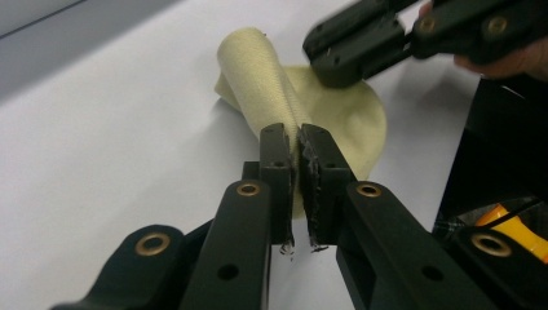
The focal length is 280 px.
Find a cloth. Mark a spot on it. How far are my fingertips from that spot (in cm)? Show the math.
Where the fingertips would meet: pixel (299, 160), depth ≈ 11.2 cm
Cloth: pixel (278, 93), depth ≈ 10.6 cm
Ahead = object depth - fingertip depth = 10.6 - 11.2 = -0.6 cm
Right of the fingertips ≈ -0.8 cm
Down from the fingertips ≈ -2.5 cm
Total distance = sqrt(ahead^2 + right^2 + down^2) = sqrt((-0.6)^2 + (-0.8)^2 + (-2.5)^2) = 2.7 cm
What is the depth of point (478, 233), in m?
0.061
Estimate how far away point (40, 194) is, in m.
0.114
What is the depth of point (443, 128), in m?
0.197
